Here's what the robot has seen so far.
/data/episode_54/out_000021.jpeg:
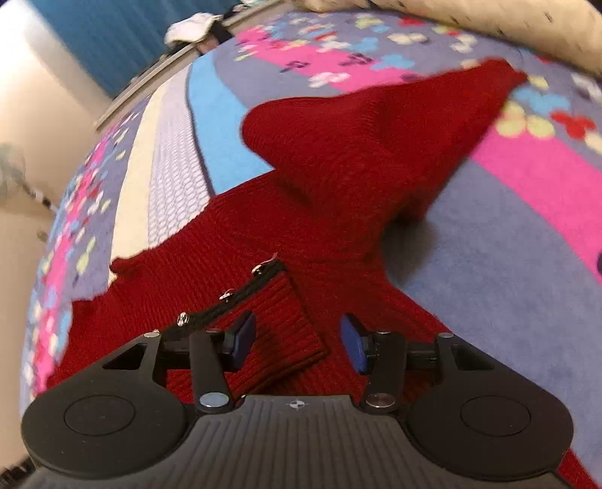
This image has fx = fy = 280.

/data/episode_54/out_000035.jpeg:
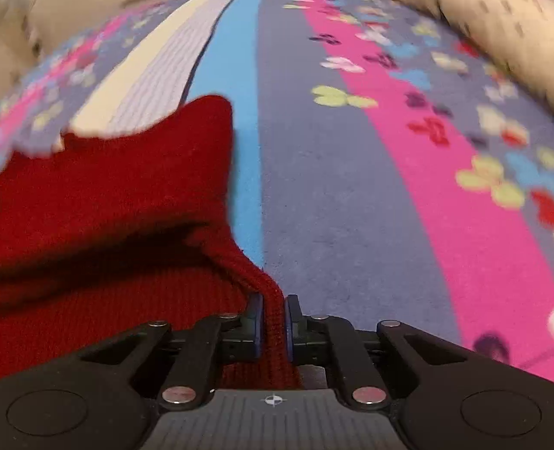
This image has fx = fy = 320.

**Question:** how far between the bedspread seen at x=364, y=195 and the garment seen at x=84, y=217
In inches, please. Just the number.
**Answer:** 8.3

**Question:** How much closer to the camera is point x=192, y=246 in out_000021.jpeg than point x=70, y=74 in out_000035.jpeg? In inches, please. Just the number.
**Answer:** 14.1

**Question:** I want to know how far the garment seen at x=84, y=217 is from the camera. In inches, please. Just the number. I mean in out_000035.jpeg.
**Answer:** 7.7

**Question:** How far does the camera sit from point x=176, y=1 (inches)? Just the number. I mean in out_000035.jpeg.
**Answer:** 40.8

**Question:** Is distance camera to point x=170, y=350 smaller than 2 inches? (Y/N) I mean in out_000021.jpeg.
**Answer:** N

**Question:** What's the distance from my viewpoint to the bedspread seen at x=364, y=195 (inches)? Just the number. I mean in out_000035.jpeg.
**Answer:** 9.9

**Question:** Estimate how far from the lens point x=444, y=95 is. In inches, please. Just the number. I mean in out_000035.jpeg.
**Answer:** 14.8

